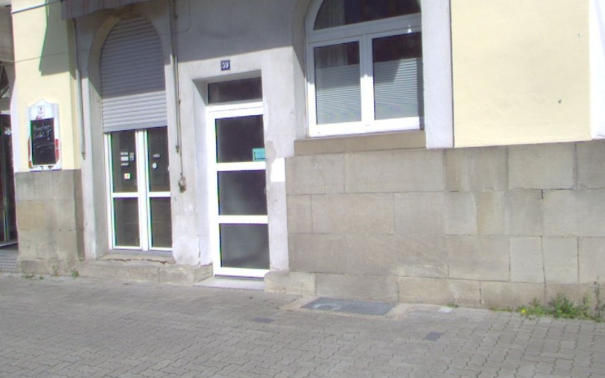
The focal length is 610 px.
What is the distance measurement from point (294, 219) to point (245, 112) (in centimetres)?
162

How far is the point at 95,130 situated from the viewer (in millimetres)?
8430

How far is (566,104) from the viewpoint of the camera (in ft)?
18.3

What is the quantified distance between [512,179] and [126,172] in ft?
17.1

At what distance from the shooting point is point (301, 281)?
22.2 ft

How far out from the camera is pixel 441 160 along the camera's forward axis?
6.02 meters

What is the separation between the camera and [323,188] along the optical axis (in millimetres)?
6575

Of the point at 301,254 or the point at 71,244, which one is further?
the point at 71,244

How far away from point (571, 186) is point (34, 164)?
7.10 meters

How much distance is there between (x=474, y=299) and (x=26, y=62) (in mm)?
6998

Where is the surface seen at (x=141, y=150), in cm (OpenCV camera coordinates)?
(-223, -51, 831)

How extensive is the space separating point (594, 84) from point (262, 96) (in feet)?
11.9

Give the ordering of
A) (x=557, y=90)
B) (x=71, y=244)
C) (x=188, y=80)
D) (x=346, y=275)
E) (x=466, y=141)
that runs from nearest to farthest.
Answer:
1. (x=557, y=90)
2. (x=466, y=141)
3. (x=346, y=275)
4. (x=188, y=80)
5. (x=71, y=244)

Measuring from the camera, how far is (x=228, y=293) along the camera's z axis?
701cm

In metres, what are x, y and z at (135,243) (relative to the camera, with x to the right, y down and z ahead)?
(-2.36, 0.73, 8.44)

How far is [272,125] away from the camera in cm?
705

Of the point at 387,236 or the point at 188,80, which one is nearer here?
the point at 387,236

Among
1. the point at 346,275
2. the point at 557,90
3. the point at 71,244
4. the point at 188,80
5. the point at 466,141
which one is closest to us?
the point at 557,90

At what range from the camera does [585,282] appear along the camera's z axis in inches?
216

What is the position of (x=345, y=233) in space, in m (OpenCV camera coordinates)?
(0.46, 0.45, 6.50)

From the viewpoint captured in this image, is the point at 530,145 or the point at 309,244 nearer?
the point at 530,145

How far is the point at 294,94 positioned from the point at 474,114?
79.8 inches

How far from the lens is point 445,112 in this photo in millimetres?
6116
